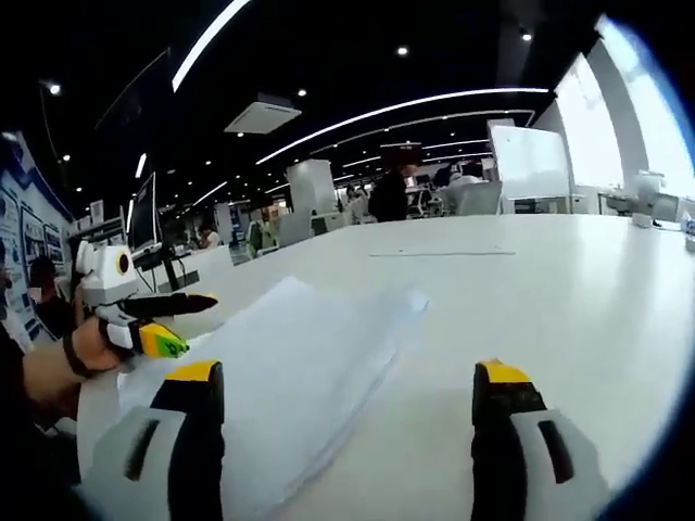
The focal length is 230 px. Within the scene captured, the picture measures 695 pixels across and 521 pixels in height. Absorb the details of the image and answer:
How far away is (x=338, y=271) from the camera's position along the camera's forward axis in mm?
420

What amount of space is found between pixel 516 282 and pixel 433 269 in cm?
13.5

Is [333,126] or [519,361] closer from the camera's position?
[519,361]

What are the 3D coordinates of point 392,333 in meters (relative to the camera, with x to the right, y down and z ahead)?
(0.040, 0.063, 0.195)

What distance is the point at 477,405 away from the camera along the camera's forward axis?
0.233 ft

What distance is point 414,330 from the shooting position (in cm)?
19.4

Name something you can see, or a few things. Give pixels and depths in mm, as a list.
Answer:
- desk [521, 293]: 201 mm
- papers [282, 369]: 164 mm

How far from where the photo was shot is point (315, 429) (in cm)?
10.2

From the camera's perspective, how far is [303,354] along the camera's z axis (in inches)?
7.13

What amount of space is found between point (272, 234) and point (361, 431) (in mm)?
2773

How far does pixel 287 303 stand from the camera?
0.29 meters

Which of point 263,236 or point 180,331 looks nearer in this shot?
point 180,331

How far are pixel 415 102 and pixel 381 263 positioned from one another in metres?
4.15

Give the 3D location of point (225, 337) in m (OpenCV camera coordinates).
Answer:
(-0.142, 0.085, 0.227)

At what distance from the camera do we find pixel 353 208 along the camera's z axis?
3657 millimetres

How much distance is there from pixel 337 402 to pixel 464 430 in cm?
7.7

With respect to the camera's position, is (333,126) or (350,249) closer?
(350,249)

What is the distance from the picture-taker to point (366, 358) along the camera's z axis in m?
0.16
